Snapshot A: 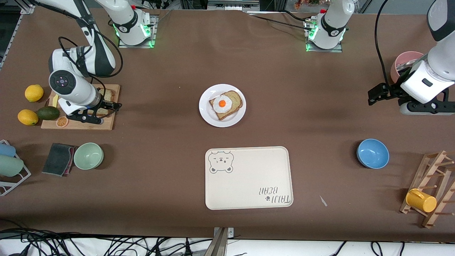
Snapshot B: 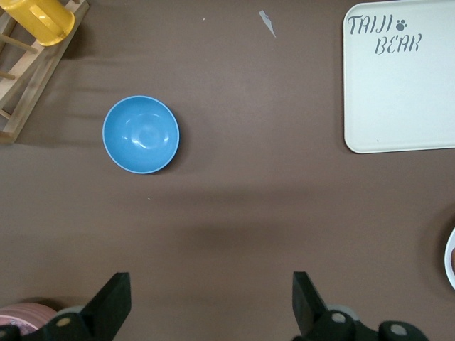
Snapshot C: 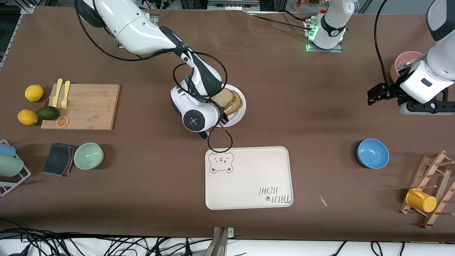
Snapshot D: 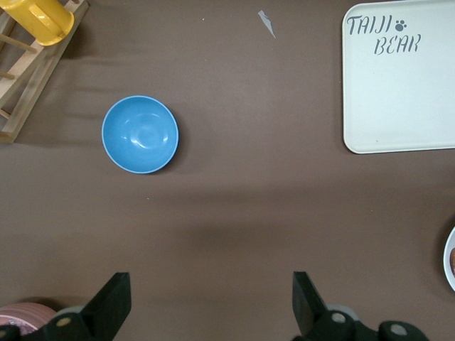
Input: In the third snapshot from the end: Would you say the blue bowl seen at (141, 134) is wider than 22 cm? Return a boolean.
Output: False
